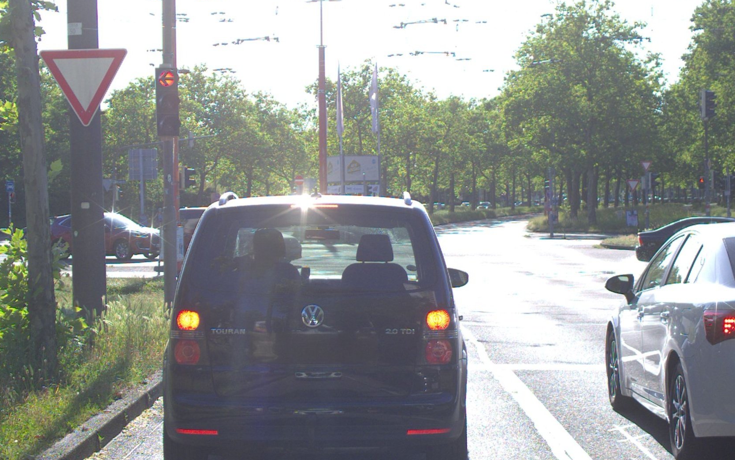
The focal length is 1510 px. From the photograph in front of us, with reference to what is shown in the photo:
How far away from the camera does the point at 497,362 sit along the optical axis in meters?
15.6

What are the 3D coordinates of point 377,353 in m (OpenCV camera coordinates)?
(0.06, 0.65, 7.97)

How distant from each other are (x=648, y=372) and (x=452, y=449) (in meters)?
2.92

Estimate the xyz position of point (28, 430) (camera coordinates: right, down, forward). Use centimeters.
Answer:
(-211, 124, 941)

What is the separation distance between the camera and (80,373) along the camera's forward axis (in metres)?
12.1

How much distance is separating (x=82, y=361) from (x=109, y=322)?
74.2 inches

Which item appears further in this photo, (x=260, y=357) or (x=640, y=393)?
(x=640, y=393)

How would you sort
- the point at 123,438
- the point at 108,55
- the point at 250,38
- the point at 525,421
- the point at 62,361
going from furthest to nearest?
1. the point at 250,38
2. the point at 108,55
3. the point at 62,361
4. the point at 525,421
5. the point at 123,438

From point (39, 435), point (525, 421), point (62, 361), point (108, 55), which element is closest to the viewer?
point (39, 435)

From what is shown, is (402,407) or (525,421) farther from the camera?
(525,421)

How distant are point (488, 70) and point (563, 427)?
100 feet

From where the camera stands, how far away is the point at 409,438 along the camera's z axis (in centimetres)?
804

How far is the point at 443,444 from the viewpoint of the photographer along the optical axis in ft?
26.2

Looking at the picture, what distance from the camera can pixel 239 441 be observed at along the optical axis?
8027 millimetres

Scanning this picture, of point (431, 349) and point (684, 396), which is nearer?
point (431, 349)

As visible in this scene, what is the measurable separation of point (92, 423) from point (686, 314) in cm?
393

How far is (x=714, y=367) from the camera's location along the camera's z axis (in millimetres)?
8553

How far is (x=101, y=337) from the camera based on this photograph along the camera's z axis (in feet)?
42.9

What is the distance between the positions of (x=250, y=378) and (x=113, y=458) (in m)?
1.79

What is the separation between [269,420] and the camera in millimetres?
7916

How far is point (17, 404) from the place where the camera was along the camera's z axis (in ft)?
31.5

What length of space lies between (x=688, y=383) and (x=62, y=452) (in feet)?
12.6

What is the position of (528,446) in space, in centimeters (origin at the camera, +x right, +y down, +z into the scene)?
(106, 142, 999)
